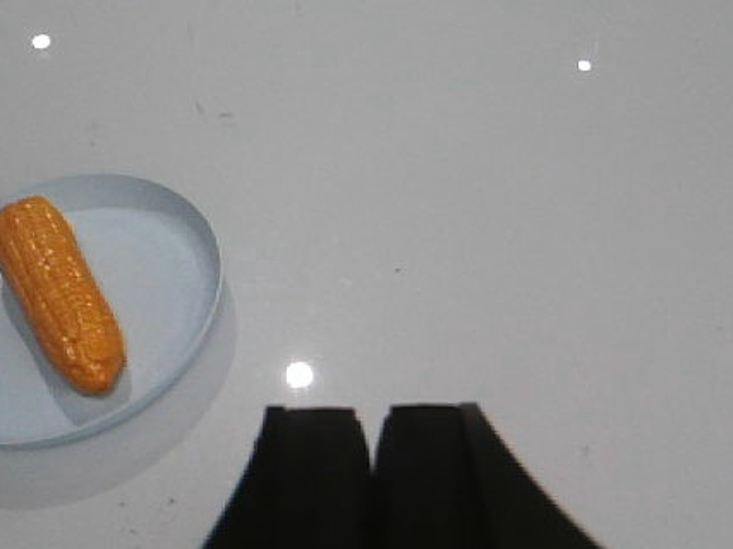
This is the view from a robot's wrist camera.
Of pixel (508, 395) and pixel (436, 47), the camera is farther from pixel (436, 47).
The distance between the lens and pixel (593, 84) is 58.0 cm.
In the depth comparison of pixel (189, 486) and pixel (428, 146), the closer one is pixel (189, 486).
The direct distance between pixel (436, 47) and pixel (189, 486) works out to 36.4 cm.
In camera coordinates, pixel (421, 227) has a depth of 50.5 cm.
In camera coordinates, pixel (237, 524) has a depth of 9.2 cm.
